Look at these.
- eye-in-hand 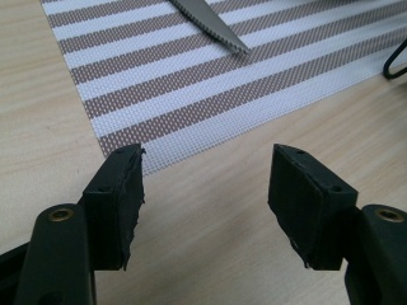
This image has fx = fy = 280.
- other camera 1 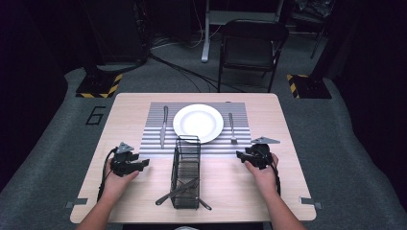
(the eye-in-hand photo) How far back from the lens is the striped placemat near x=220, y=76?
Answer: 15.6 cm.
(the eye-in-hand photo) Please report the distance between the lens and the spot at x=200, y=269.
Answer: 10.8 cm.
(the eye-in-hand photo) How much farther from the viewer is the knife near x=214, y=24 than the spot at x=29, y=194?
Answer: 6.3 cm.
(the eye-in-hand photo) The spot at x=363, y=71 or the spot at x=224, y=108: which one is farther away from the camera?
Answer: The spot at x=363, y=71.
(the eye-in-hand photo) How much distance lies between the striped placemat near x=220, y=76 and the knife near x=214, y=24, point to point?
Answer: 4.1 cm.
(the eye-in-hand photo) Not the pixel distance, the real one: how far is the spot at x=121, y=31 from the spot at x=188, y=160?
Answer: 9.2 cm.
